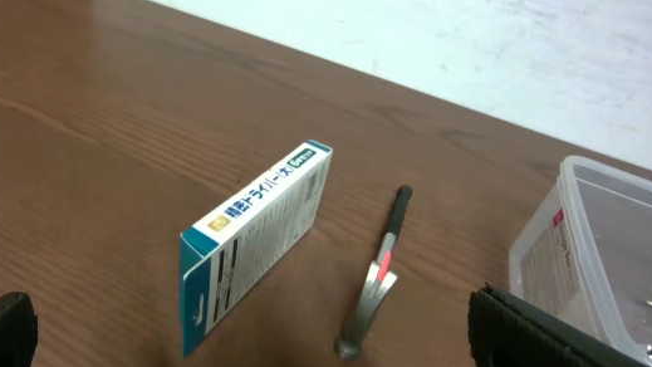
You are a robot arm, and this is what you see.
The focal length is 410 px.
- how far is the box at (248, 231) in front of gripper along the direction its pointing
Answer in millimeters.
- 119 millimeters in the pointing direction.
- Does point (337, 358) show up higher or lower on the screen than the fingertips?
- Point (337, 358) is lower in the picture.
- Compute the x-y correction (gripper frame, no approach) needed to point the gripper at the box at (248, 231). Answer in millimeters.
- Shift 10 millimeters to the left and 62 millimeters down.
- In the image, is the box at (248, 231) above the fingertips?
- Yes.
